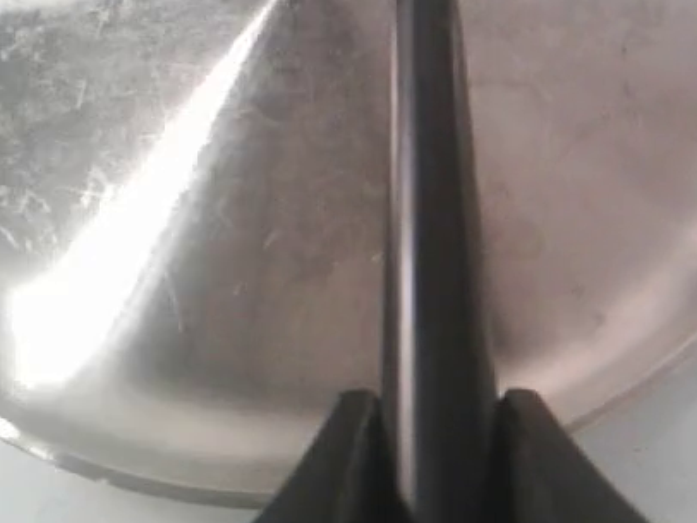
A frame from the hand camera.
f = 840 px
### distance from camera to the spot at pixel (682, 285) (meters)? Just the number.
0.181

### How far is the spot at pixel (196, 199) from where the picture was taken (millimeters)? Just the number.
196

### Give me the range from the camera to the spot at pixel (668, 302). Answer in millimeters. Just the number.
181

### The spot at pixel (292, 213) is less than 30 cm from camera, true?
Yes

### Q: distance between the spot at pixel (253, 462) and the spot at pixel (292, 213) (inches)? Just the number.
2.1

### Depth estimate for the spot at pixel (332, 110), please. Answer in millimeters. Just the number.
194

